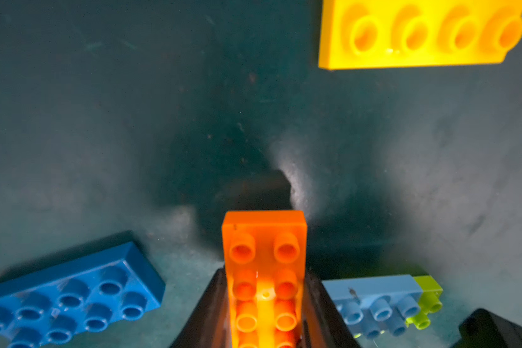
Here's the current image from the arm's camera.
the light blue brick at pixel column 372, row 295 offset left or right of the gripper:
Right: 2.1 inches.
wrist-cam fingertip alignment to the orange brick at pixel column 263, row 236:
Left: 0.1 inches, up: 1.3 inches.
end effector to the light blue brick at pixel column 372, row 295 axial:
0.2 inches.
